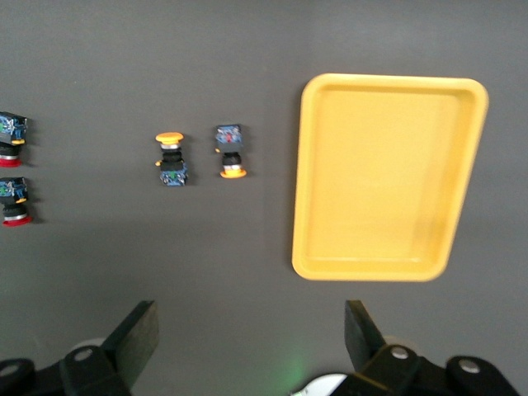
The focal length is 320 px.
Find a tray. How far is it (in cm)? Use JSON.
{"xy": [379, 271], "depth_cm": 55.9}
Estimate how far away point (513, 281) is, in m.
0.590
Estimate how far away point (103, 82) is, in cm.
46.6
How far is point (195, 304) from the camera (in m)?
0.603
